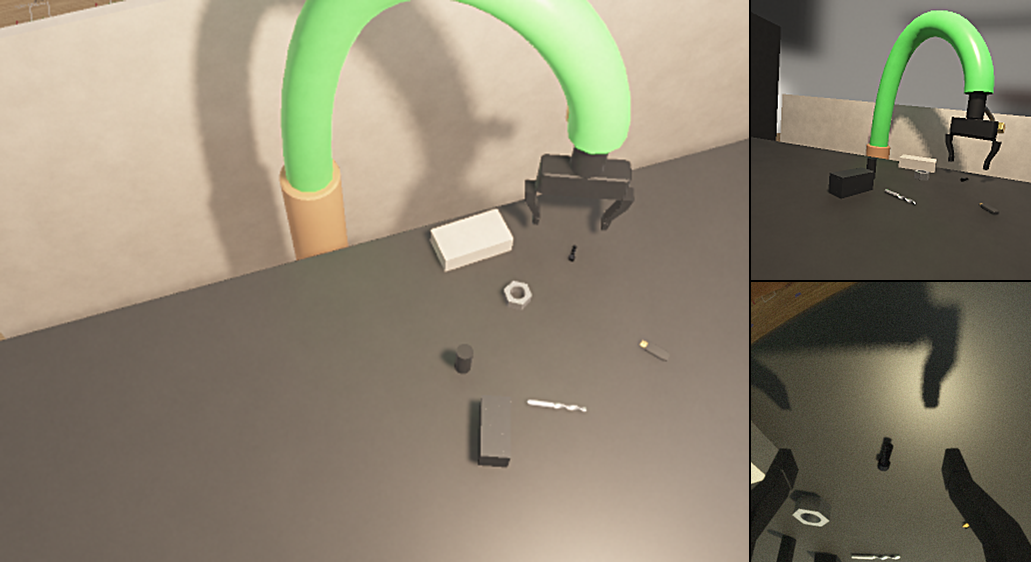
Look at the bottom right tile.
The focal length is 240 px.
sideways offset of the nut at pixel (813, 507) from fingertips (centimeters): 5.9 left
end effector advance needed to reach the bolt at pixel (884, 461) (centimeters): 2.8
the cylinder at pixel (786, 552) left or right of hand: left
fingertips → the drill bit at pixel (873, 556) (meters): 0.258
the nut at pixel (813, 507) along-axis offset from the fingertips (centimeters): 2.3
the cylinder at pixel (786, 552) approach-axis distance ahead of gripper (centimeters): 1.3
